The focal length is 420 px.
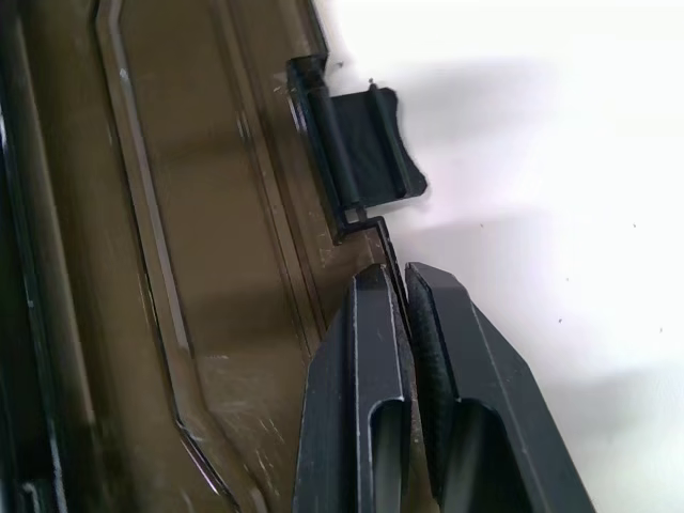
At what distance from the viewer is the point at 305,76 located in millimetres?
107

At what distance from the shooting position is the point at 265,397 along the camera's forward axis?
9.9 cm

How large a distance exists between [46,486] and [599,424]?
0.428 feet

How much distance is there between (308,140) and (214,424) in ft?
0.23

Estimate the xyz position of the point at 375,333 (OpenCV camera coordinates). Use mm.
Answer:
(6, 13, 69)

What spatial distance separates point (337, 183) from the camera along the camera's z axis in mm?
102

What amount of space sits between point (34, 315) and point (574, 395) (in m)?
0.14

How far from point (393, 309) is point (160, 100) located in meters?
0.09

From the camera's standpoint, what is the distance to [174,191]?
108 mm

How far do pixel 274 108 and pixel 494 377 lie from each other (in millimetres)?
87

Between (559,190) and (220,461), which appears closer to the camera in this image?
(220,461)

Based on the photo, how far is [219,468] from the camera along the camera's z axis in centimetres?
9.4

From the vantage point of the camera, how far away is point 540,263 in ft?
0.39

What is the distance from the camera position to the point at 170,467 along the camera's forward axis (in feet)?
0.31

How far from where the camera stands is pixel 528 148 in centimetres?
12.8

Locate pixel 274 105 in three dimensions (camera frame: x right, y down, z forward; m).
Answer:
(-0.017, -0.041, 0.114)

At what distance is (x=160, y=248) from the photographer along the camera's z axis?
10.5 centimetres

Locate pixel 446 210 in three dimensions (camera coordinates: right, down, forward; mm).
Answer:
(31, -13, 121)

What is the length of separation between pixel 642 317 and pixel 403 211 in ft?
0.24
